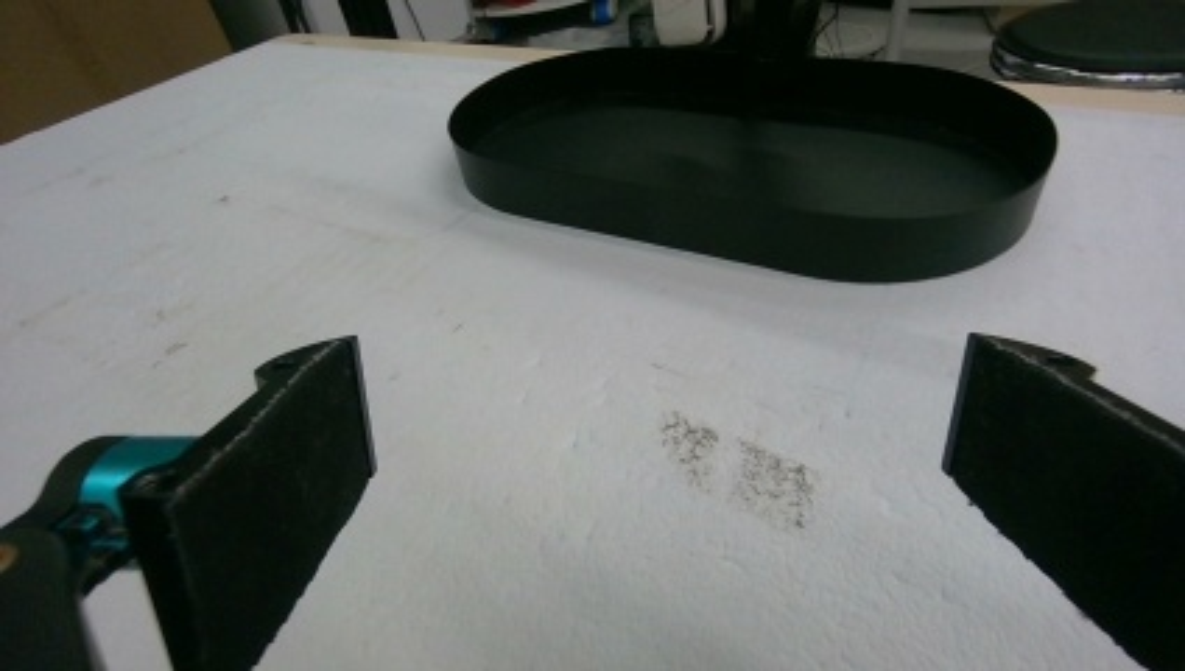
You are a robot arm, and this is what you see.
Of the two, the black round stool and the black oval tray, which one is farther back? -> the black round stool
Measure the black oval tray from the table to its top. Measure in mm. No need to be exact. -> about 29 mm
